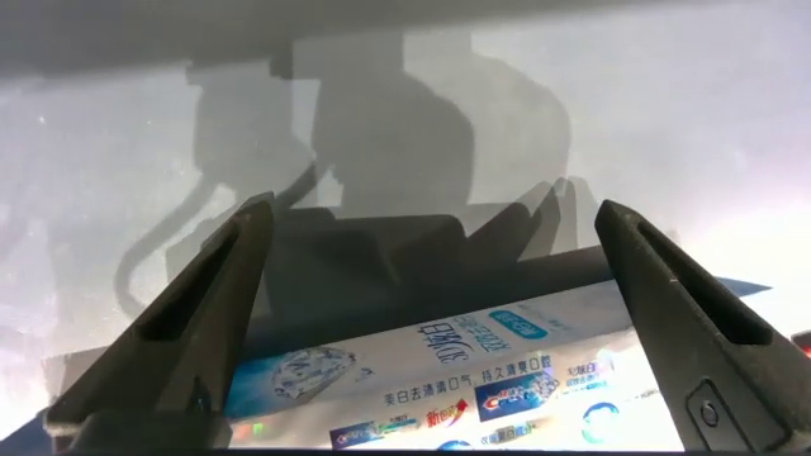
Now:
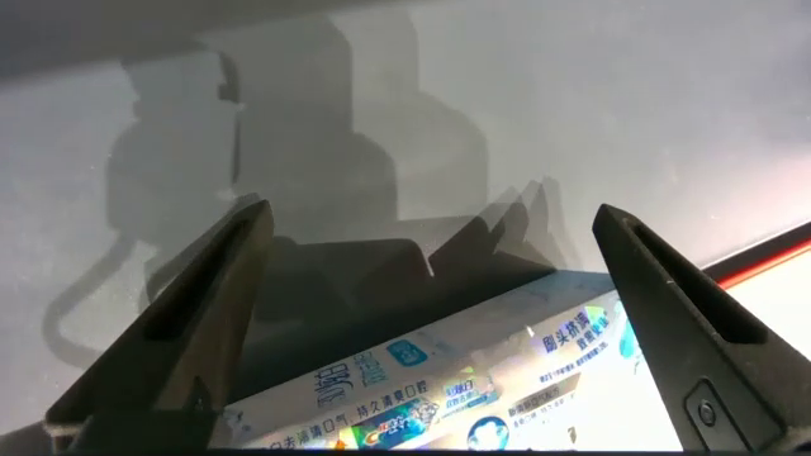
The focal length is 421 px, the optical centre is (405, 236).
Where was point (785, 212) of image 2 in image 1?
out of view
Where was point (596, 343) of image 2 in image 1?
hidden
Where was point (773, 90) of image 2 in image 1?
out of view
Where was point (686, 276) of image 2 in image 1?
on the gripper
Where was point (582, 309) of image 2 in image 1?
hidden
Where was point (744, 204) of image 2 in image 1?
out of view
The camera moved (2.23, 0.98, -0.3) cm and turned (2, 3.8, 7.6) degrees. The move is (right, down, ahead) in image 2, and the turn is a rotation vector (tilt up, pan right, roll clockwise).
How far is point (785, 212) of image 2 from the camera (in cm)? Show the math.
In image 1: out of view, so can't triangulate
Depth by eye: about 18.9 cm
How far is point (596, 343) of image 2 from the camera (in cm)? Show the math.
In image 1: hidden, so can't triangulate
Depth by eye: about 12.8 cm
